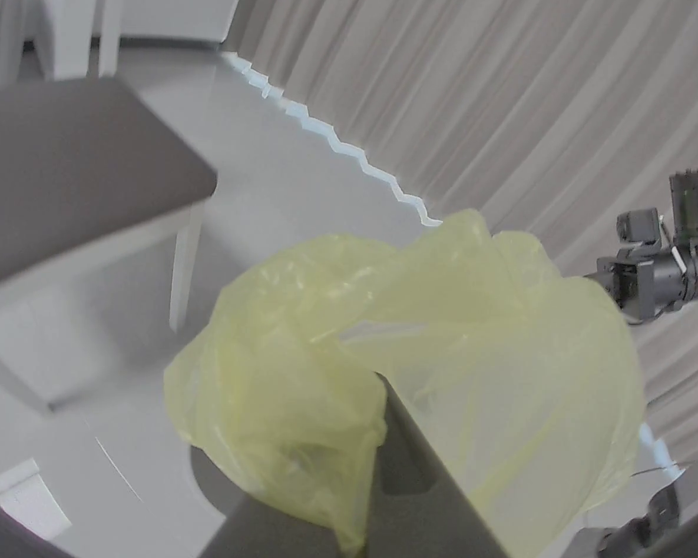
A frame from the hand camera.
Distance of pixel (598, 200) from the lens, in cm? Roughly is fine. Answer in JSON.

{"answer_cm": 103}

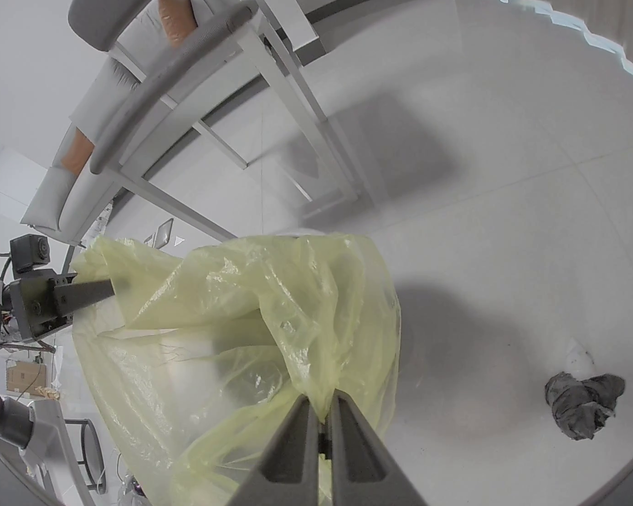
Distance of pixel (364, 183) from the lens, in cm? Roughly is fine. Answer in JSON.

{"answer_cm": 56}

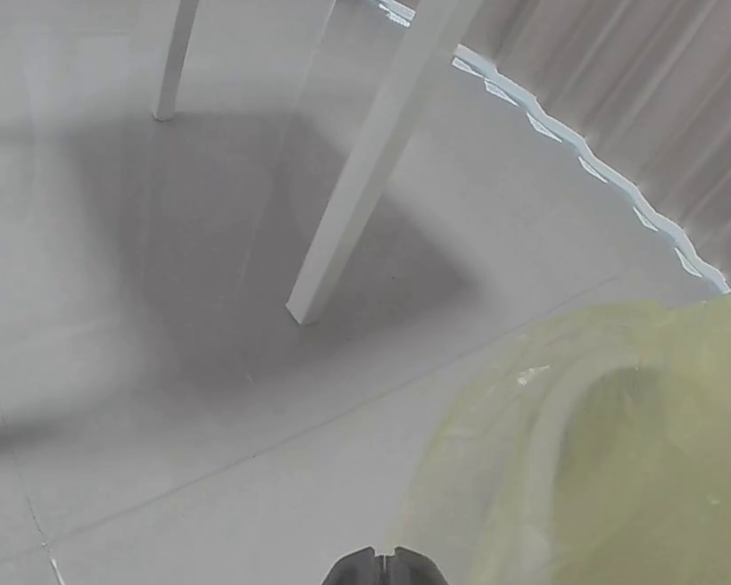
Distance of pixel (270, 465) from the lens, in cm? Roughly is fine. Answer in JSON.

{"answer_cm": 34}

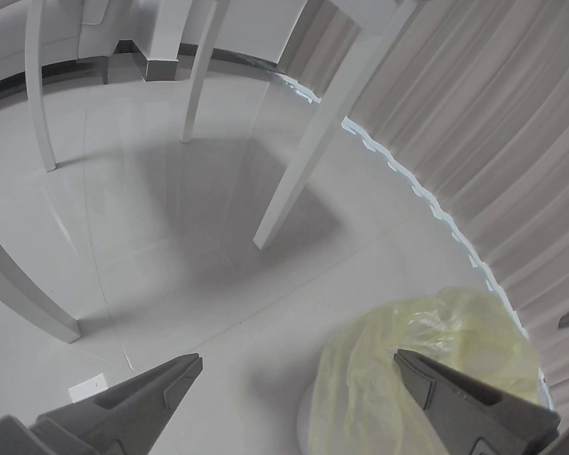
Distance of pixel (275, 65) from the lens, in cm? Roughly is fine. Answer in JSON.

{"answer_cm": 172}

